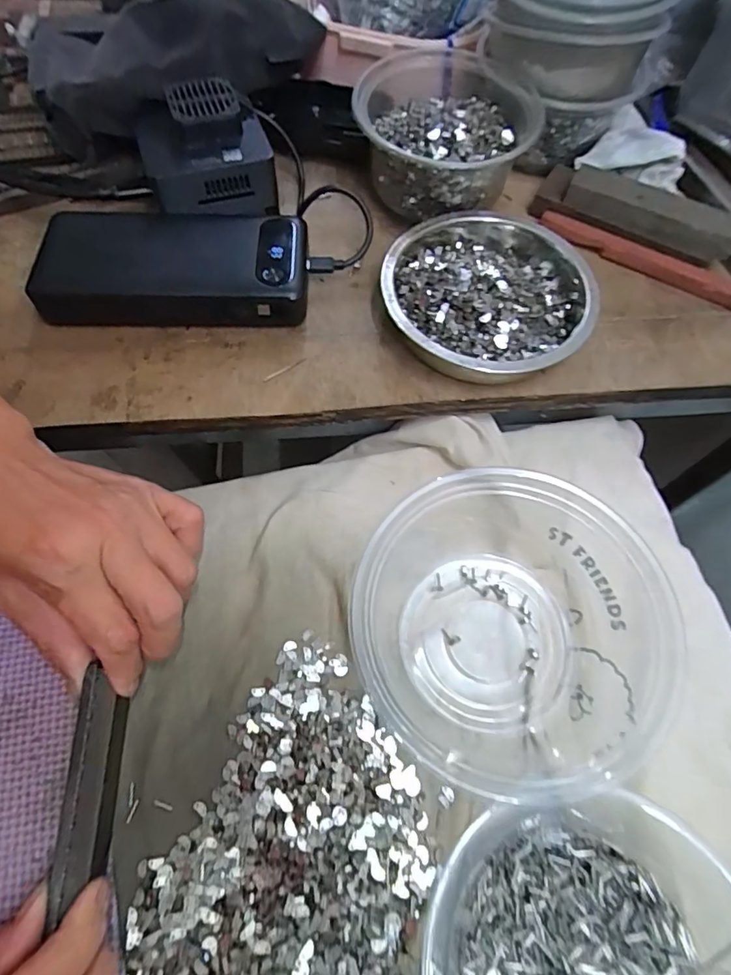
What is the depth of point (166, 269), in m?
0.304
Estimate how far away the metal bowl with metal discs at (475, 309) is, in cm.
31.0
